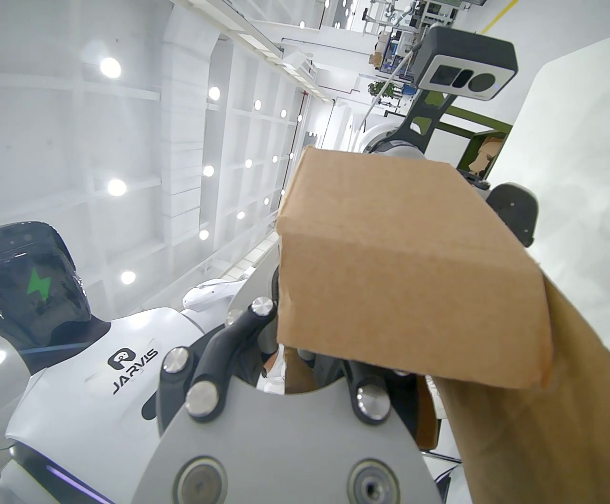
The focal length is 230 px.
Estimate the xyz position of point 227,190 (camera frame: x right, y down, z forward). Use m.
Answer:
(-1.559, -1.113, 5.002)

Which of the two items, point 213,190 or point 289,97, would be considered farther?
point 289,97

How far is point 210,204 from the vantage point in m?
4.735

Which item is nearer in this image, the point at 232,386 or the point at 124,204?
the point at 232,386

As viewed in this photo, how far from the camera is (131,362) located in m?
0.304

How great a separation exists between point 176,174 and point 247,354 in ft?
14.685

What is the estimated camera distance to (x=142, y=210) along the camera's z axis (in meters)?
3.708

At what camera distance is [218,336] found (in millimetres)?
75

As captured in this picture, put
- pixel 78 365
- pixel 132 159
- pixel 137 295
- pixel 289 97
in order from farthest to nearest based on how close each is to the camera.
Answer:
pixel 289 97 → pixel 137 295 → pixel 132 159 → pixel 78 365

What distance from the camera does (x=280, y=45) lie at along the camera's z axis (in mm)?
4270

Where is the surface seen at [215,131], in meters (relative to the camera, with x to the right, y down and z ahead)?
(-1.580, -2.099, 4.294)

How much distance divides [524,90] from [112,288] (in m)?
5.217

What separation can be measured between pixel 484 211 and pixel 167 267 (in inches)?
196.81

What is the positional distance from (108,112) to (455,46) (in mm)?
4118

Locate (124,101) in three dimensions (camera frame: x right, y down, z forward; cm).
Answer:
(-241.2, -193.9, 298.6)

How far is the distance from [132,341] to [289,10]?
611.2 centimetres

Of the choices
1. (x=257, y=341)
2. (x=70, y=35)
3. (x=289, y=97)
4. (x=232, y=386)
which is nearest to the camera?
(x=232, y=386)

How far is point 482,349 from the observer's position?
0.181 ft

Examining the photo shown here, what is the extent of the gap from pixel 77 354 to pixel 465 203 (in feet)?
1.609

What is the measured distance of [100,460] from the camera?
0.235m

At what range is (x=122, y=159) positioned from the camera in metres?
3.227

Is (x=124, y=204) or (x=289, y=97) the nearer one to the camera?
(x=124, y=204)

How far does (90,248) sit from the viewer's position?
313.2 cm
